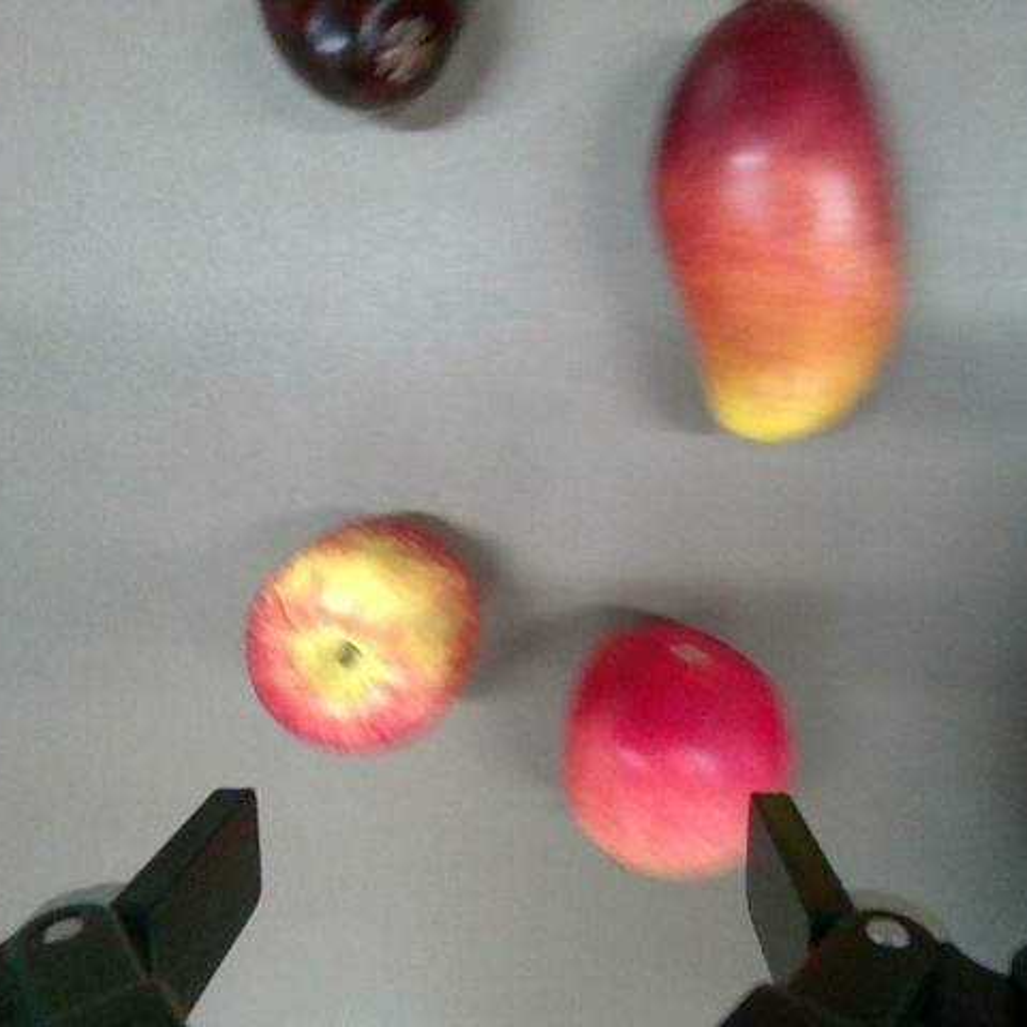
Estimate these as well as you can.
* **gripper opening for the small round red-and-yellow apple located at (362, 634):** 7.7 cm.
